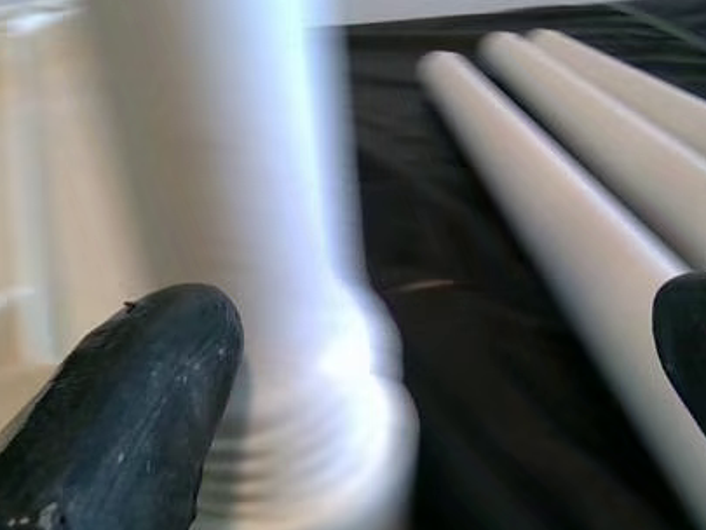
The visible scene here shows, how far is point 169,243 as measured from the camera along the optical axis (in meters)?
0.109

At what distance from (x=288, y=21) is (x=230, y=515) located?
3.13 inches

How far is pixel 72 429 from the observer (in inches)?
2.60

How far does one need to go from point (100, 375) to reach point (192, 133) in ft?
0.131

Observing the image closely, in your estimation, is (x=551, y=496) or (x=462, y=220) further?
(x=462, y=220)

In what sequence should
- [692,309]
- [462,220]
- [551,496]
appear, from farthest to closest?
[462,220] → [551,496] → [692,309]

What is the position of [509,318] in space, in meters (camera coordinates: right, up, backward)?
(0.051, -0.017, -0.227)

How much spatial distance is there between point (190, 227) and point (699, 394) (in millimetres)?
73

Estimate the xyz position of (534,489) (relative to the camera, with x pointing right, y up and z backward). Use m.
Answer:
(0.043, -0.053, -0.168)

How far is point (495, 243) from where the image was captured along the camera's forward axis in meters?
0.269

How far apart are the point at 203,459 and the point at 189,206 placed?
0.038 m

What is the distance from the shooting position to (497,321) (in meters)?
0.225

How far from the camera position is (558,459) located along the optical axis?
0.174 m

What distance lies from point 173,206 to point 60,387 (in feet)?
0.130

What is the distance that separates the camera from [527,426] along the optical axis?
0.184 metres

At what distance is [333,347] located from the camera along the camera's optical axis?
0.404ft

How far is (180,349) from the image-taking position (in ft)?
0.261

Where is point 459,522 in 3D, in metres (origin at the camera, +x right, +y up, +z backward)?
(0.024, -0.059, -0.162)

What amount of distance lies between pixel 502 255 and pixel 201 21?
0.188 metres

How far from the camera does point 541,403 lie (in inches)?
7.54

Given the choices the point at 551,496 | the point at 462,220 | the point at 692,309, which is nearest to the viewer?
the point at 692,309

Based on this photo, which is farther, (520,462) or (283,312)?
(520,462)

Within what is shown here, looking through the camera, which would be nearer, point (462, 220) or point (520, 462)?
point (520, 462)
